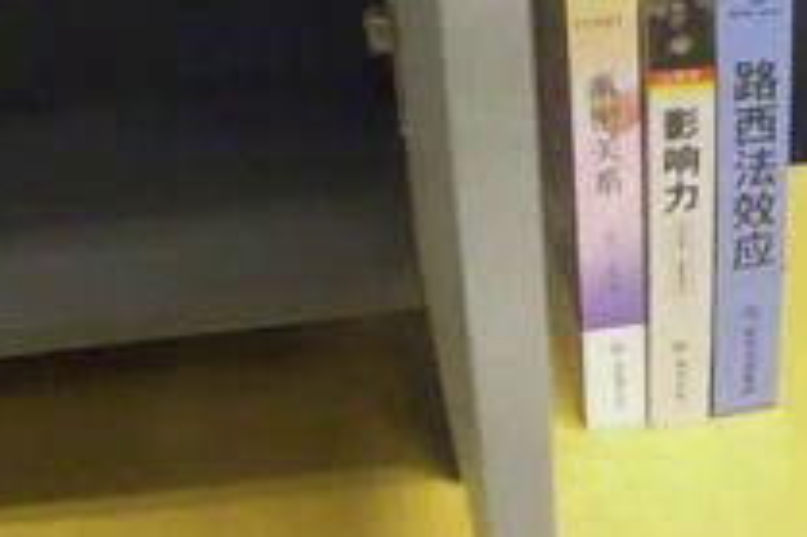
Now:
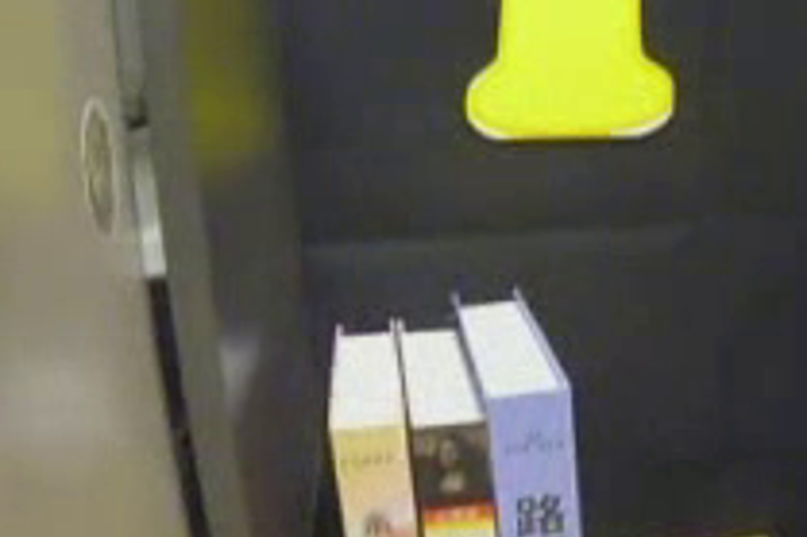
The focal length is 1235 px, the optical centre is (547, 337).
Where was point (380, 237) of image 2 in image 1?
out of view
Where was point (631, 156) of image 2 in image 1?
out of view
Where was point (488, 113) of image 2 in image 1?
out of view
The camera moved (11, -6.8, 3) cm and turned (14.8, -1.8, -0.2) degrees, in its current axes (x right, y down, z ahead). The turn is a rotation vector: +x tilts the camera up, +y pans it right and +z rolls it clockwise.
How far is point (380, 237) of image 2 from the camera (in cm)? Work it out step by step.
In image 1: out of view, so can't triangulate
Depth by eye ≈ 86.0 cm
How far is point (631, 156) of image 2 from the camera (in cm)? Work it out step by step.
In image 1: out of view, so can't triangulate
Depth by eye ≈ 91.3 cm
